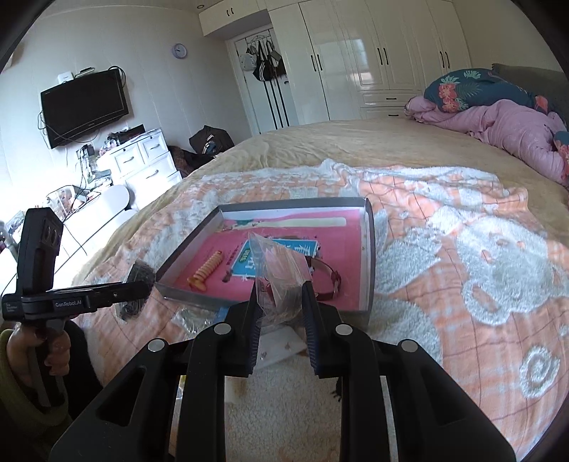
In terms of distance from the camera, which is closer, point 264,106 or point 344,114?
point 344,114

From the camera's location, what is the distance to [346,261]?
292mm

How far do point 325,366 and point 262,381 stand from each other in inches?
6.08

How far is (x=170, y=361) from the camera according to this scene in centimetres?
6.0

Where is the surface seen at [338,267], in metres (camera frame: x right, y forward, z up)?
(0.074, 0.285, -0.046)

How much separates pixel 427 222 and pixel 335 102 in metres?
2.509

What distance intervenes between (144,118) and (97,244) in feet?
4.236

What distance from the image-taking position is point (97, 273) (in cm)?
38.9

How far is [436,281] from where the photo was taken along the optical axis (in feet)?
0.685

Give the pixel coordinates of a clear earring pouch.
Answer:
(279,274)

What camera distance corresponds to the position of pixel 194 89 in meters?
2.086

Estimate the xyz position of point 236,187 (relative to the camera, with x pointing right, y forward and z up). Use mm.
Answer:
(-140, 635, 138)

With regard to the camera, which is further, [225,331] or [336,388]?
[336,388]

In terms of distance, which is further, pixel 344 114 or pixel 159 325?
pixel 344 114

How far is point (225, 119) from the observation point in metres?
2.718

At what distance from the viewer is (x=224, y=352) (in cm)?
6.7

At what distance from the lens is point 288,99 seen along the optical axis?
9.445ft

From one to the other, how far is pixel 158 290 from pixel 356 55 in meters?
2.792
